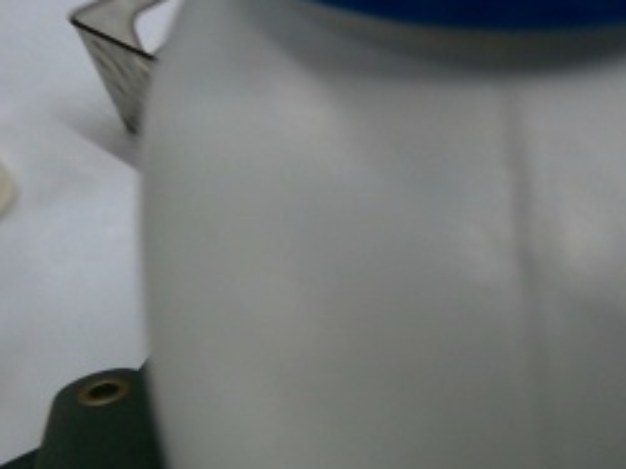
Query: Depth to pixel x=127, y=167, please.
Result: 34.9 cm
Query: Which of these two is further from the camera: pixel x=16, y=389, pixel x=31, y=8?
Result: pixel x=31, y=8
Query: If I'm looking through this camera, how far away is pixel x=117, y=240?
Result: 30.8 cm
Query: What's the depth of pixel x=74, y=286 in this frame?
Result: 29.1 cm
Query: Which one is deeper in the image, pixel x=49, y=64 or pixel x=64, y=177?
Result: pixel x=49, y=64
